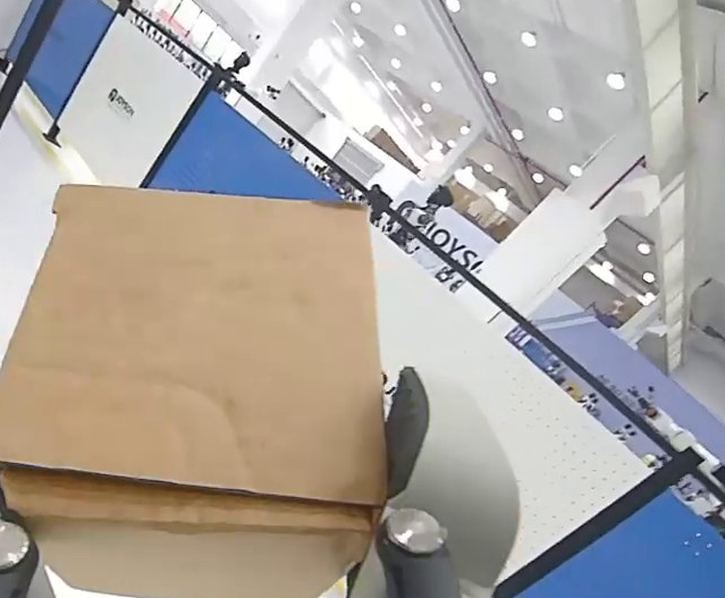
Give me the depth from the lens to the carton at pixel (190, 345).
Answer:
Around 0.10 m.
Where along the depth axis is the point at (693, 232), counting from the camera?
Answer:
It's roughly 6.42 m from the lens.
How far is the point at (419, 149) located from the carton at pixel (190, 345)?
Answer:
roughly 6.75 m
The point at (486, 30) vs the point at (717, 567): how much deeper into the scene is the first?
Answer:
The point at (486, 30) is 3.93 m farther back.
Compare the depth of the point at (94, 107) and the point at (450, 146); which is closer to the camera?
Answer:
Should be the point at (94, 107).
